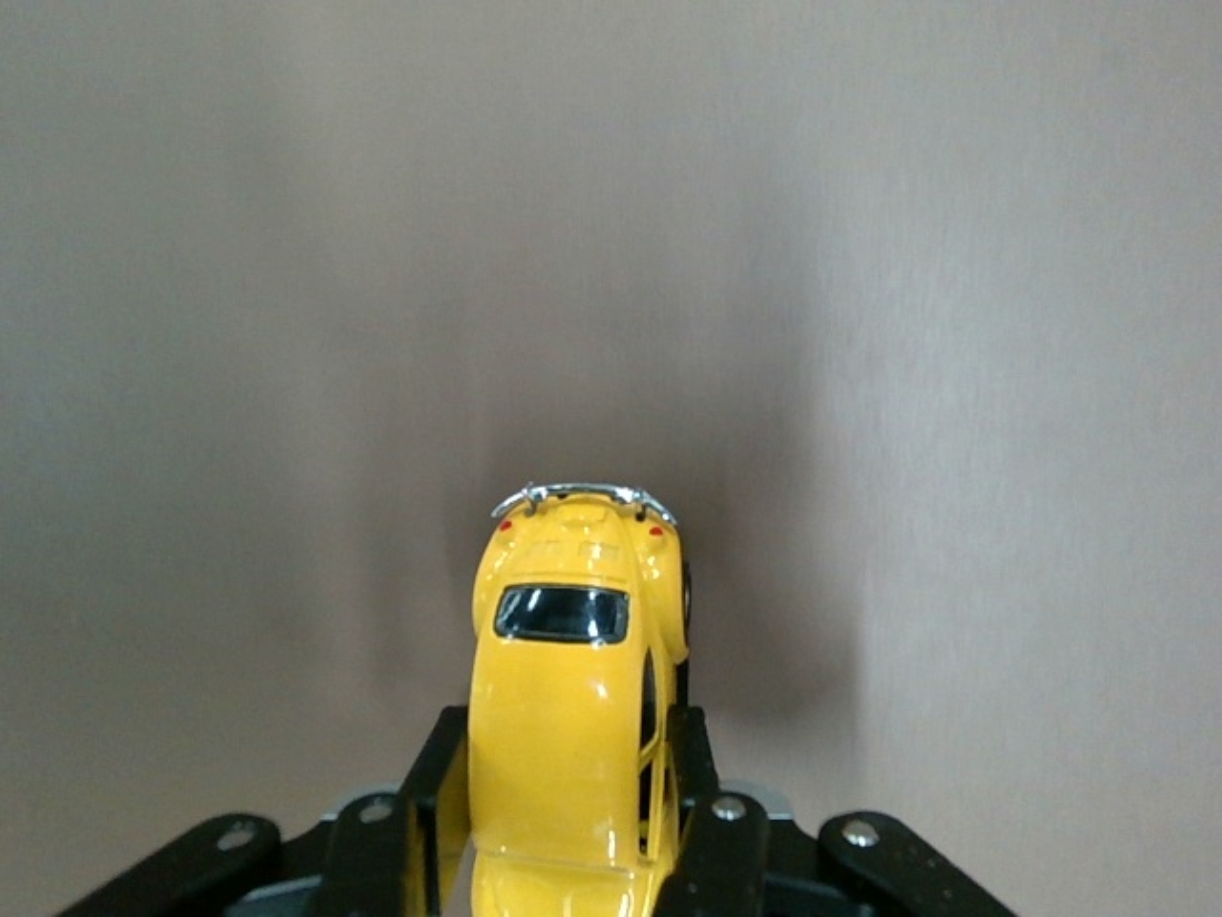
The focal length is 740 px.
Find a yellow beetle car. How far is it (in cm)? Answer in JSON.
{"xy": [579, 610], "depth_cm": 14.0}
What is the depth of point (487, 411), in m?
0.172
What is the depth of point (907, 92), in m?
0.152
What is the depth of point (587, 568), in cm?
14.3
